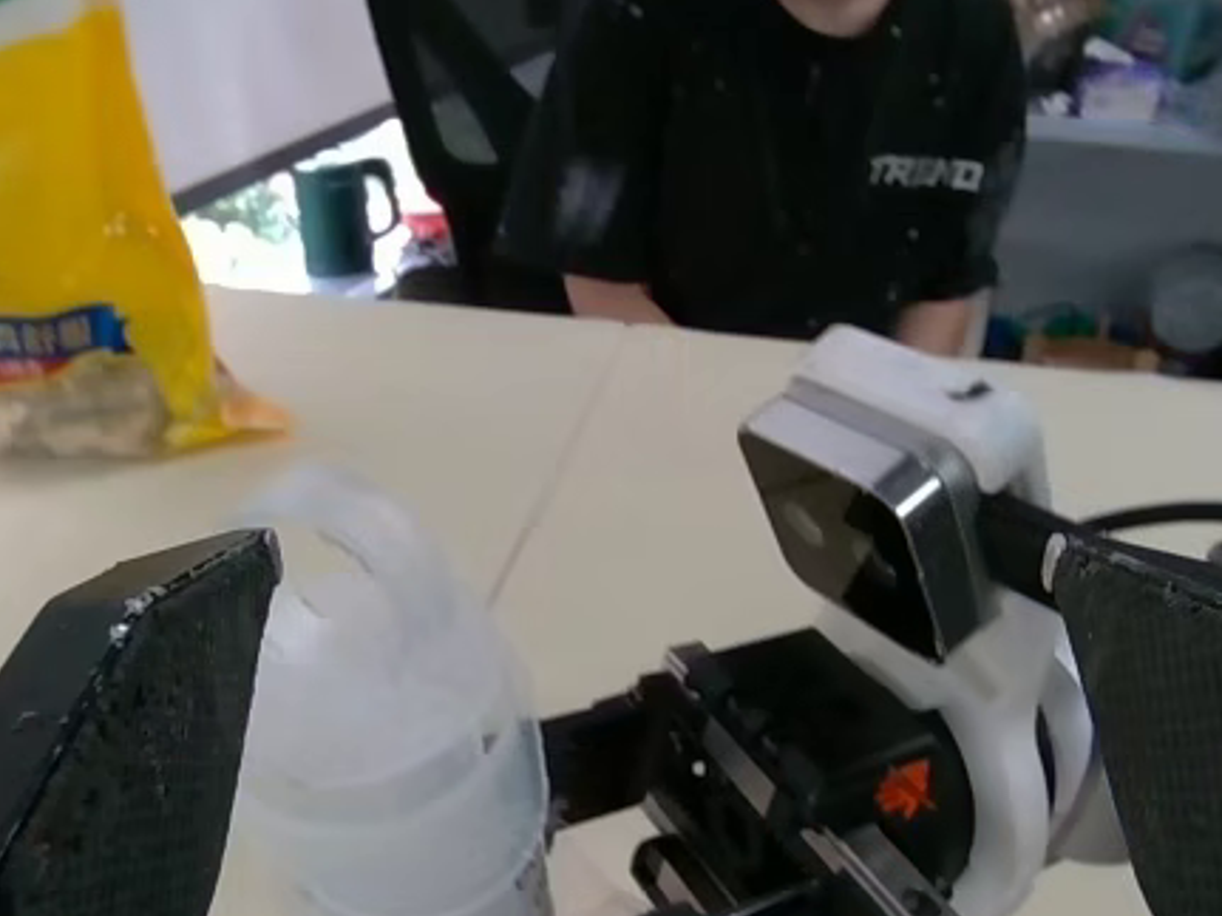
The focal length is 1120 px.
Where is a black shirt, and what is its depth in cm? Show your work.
Location: (769, 117)
Endpoints: (554, 69), (1015, 166)
Size in pixels = √((1015 − 554)² + (166 − 69)²) = 471 px
Actual size ≈ 41.8 cm
Distance = focal length × actual size ÷ size in pixels = 1120 × 41.8 ÷ 471 = 99.4 cm
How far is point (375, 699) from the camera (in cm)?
14.7
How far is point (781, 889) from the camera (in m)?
0.181
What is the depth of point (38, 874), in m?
0.062
